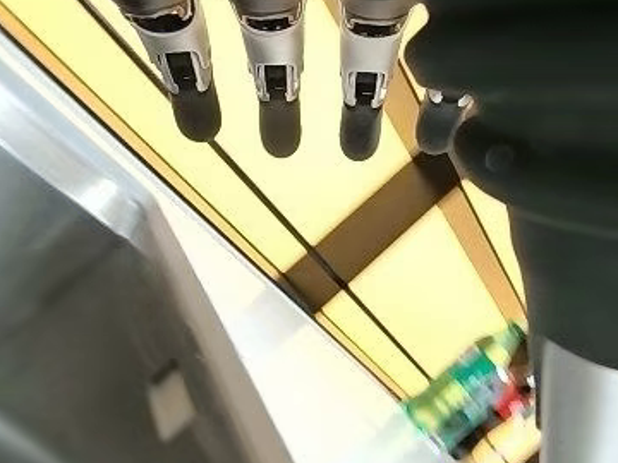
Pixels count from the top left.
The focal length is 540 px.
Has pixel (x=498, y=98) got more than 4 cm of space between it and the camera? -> Yes.
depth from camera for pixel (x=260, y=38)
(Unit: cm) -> 14.9 cm.
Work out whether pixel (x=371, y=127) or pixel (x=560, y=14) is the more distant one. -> Pixel (x=371, y=127).
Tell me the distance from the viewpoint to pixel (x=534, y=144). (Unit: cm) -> 6.6 cm.
